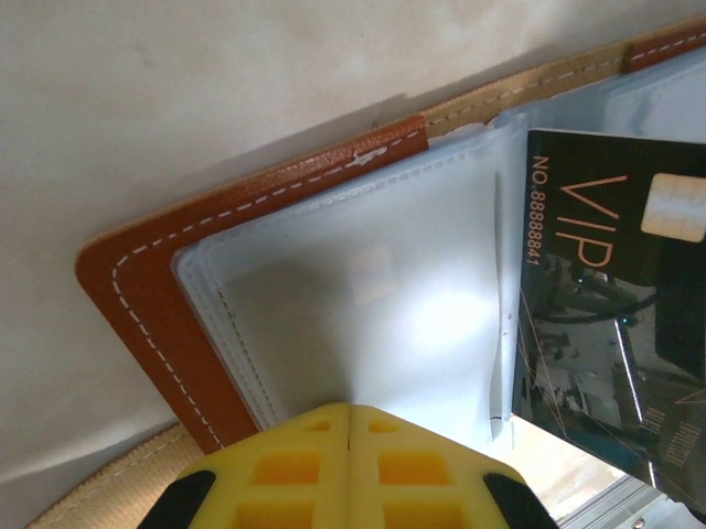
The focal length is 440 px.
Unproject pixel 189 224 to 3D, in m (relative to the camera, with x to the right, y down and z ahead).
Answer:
(-0.022, -0.006, 0.062)

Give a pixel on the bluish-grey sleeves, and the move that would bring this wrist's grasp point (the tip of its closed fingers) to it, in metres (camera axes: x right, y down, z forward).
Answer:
[365, 287], offset (0.003, -0.031, -0.018)

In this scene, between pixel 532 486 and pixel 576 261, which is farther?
pixel 532 486

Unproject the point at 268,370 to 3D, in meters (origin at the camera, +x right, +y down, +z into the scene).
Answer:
(-0.014, 0.018, 0.077)

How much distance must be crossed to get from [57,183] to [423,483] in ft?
0.23

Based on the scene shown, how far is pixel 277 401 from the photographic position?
8.2cm

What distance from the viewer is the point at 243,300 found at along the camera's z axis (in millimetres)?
68

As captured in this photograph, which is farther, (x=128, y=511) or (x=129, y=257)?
(x=128, y=511)

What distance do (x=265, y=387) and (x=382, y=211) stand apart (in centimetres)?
3.8

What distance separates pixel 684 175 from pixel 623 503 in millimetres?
281

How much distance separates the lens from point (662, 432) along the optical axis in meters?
0.09

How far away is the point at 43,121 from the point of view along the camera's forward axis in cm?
5.2

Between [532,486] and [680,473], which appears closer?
[680,473]

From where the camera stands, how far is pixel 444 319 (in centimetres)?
8.8

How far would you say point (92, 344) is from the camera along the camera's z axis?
6.9 centimetres

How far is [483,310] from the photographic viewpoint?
9.2 cm

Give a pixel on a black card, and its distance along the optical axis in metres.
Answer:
(611, 310), 0.082 metres

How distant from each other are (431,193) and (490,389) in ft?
0.20

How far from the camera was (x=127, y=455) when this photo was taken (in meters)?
0.08
